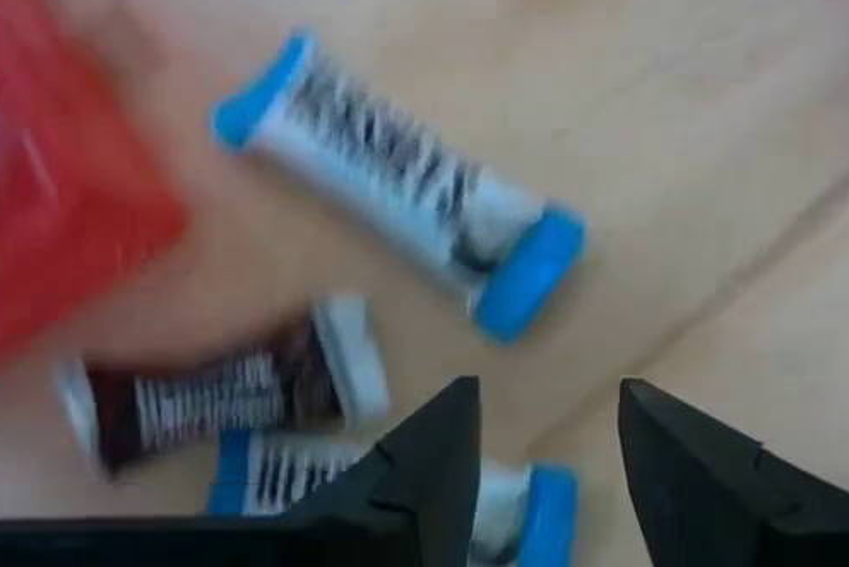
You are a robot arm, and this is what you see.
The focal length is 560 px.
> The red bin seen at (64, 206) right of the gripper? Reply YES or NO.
NO.
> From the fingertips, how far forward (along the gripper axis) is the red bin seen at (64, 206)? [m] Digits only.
0.006
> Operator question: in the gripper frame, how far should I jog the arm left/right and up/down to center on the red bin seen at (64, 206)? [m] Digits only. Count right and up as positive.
(-0.092, 0.038)
